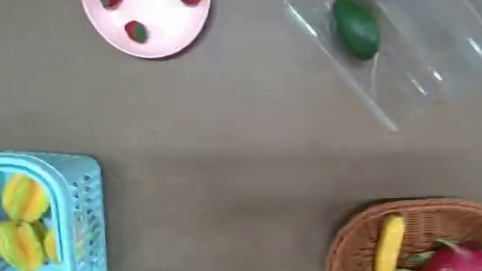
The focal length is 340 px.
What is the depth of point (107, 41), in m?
0.550
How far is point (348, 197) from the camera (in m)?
0.642
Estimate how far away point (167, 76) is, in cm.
56.8
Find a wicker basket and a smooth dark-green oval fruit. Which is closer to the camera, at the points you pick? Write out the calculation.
Wicker basket: at (460, 220), depth ≈ 63.9 cm
Smooth dark-green oval fruit: at (358, 30), depth ≈ 48.4 cm
Compare the depths: 48.4 < 63.9
Closer: smooth dark-green oval fruit
